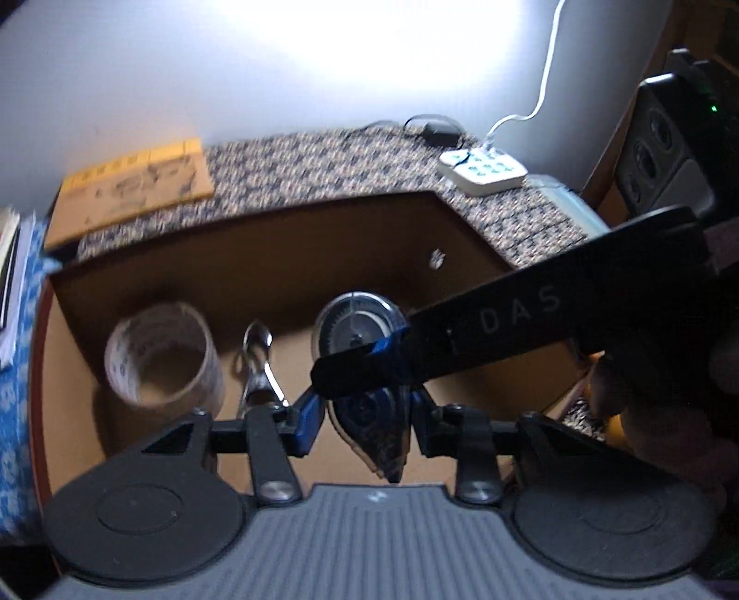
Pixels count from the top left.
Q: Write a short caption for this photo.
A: Gripper working over an open box
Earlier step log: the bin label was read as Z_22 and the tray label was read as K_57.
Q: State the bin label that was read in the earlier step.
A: Z_22
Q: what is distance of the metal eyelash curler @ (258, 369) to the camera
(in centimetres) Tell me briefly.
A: 24.4 centimetres.
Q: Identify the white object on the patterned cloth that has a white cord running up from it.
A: It is a power strip.
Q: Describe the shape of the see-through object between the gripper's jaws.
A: It is teardrop-shaped, rounded at the top and narrowing to a point at the bottom.
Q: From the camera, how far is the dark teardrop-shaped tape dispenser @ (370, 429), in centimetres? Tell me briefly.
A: Approximately 13.4 centimetres.
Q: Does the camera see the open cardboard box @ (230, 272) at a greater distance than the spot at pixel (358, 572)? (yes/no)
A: yes
